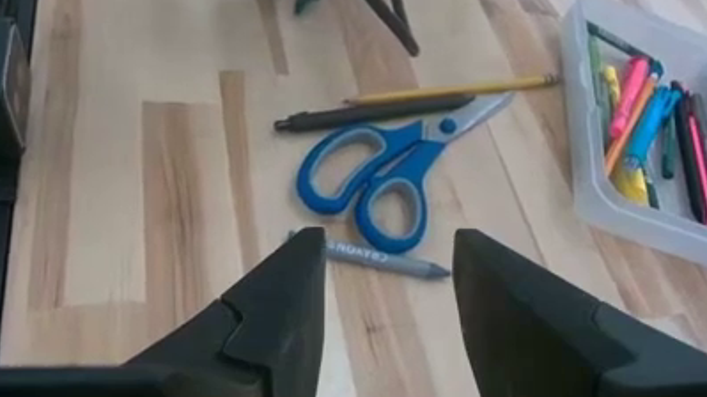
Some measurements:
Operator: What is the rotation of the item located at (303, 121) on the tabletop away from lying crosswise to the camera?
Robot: 24°
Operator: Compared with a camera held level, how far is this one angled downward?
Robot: 53°
